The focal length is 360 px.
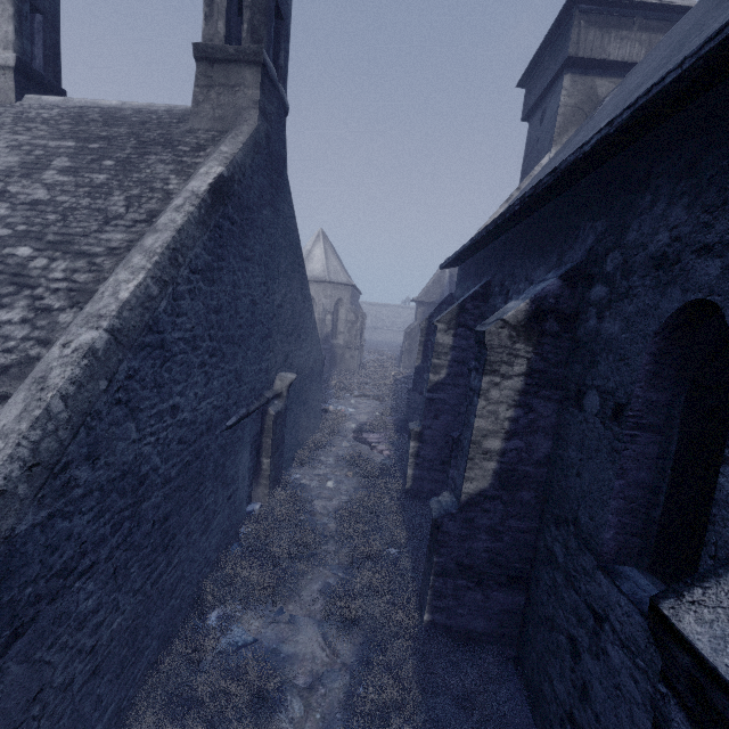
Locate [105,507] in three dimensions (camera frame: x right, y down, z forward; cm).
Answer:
(-244, 135, 343)

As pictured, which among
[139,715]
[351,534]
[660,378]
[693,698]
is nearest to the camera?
[693,698]

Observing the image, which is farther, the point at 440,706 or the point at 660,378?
the point at 440,706

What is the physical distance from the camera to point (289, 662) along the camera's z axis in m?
5.23

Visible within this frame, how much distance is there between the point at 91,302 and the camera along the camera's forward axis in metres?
3.55

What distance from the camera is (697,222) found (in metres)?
3.03

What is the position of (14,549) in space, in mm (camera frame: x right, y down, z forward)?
(-2417, 1277, 2516)

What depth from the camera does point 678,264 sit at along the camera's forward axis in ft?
10.5

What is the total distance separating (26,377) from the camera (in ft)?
10.7

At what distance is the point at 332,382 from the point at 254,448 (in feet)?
52.2

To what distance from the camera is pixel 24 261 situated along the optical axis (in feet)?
14.1

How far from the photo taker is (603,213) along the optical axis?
4.44m

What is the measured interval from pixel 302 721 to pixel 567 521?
4076 mm

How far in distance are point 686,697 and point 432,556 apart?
4466 millimetres

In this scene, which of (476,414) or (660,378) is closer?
(660,378)

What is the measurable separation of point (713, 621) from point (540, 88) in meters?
17.5

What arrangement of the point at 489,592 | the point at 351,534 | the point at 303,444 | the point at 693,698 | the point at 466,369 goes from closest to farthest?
1. the point at 693,698
2. the point at 489,592
3. the point at 351,534
4. the point at 466,369
5. the point at 303,444

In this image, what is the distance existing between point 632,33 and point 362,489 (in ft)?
54.1

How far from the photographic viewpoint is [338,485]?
1072 cm

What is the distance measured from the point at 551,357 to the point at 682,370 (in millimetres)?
1609

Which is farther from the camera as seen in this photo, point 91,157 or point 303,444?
point 303,444

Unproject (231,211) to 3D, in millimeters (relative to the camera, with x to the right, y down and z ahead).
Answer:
(-2123, -2451, 5832)

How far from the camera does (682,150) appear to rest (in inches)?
129
